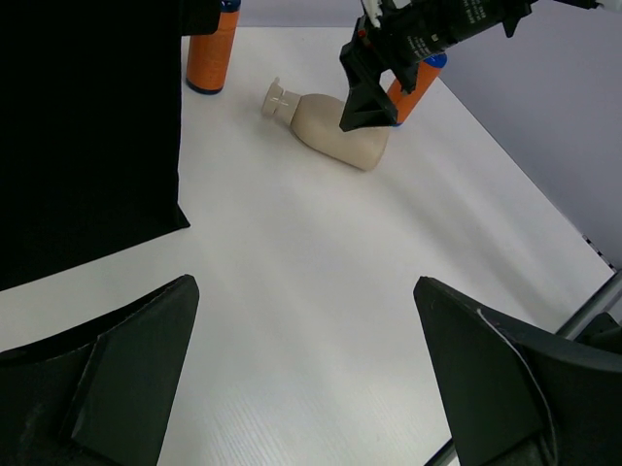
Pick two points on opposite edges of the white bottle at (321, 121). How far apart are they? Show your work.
True size: about 19.1 cm
Endpoints: (266, 94), (383, 153)
Size in pixels = sqrt((383 - 266)^2 + (153 - 94)^2) = 131 px
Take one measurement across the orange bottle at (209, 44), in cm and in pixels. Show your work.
True size: about 5.3 cm
Endpoints: (191, 40), (231, 49)
Size in pixels = sqrt((231 - 191)^2 + (49 - 40)^2) = 41 px
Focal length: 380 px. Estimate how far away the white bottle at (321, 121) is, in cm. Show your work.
Distance = focal length * true size / size in pixels = 380 * 19.1 / 131 = 55.4 cm
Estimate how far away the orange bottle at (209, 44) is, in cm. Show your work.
Distance = focal length * true size / size in pixels = 380 * 5.3 / 41 = 49.1 cm
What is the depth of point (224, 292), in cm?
40.1
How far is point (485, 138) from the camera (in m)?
0.775
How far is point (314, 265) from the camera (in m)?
0.460
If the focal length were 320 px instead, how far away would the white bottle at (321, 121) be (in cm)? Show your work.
Distance = focal length * true size / size in pixels = 320 * 19.1 / 131 = 46.7 cm
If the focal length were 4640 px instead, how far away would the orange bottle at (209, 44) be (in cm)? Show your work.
Distance = focal length * true size / size in pixels = 4640 * 5.3 / 41 = 599.8 cm
